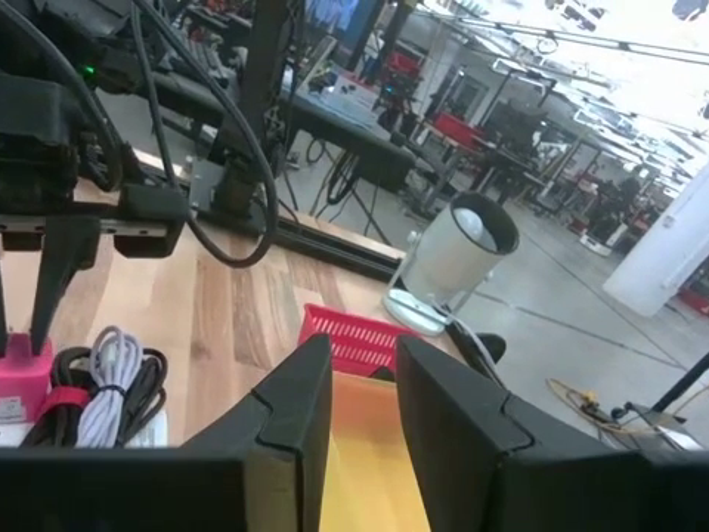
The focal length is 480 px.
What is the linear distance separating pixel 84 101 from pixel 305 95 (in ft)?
3.376

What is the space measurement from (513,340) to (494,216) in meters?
2.820

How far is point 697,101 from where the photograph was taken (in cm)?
439.7

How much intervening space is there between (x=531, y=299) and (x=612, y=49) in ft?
8.163

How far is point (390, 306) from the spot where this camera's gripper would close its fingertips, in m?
0.621

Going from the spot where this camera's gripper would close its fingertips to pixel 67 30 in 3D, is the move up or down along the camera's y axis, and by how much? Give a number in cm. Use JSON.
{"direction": "up", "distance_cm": 16.9}

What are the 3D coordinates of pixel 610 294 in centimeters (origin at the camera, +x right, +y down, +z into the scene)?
(241.0, 27.3, 468.8)

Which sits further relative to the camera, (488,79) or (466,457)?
(488,79)

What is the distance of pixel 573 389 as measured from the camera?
10.132ft

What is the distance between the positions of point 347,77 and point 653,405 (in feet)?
10.219

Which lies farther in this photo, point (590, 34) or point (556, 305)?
point (590, 34)

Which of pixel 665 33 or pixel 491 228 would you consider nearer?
pixel 491 228

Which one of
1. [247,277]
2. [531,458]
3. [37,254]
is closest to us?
[531,458]

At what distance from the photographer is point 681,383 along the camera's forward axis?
307.7 cm

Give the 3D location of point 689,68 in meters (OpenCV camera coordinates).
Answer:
(2.899, -1.716, 4.367)

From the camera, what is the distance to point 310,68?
1102 mm

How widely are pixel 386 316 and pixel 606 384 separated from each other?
125.37 inches

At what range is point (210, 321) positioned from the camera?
488 millimetres

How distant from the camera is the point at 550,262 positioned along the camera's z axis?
16.684 ft

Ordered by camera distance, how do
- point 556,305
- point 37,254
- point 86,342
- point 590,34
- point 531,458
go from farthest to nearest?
1. point 590,34
2. point 556,305
3. point 37,254
4. point 86,342
5. point 531,458

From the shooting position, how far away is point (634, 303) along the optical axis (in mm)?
4481

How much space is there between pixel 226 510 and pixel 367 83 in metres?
1.381

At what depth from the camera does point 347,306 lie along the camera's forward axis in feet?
2.208

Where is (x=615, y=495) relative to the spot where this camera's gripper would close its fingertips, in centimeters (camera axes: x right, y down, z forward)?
(1.9, 0.0, -6.8)

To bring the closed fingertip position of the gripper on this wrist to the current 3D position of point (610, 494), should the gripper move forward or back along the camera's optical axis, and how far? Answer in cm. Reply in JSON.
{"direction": "back", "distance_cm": 6.8}

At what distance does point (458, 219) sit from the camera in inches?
26.31

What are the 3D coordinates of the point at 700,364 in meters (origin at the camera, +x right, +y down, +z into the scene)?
(2.071, 0.590, 3.004)
